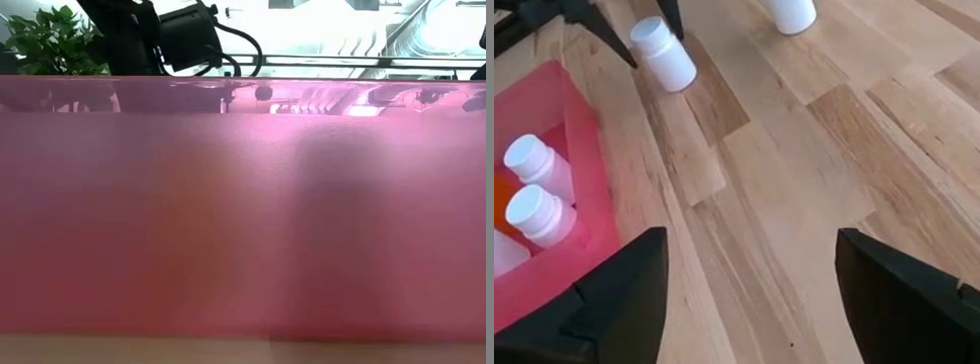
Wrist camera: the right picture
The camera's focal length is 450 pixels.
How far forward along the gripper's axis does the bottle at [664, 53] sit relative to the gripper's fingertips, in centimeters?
34.8 cm
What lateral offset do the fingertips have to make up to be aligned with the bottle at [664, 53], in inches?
left by 2.3 in
